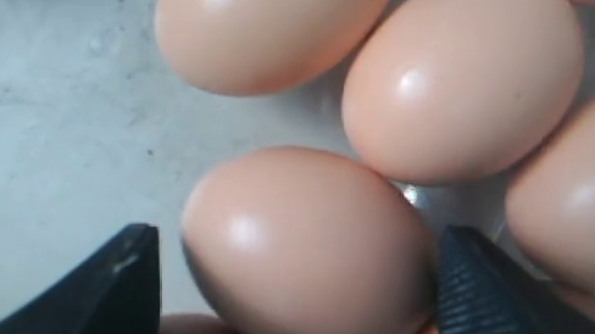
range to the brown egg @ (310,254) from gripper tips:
1.0 cm
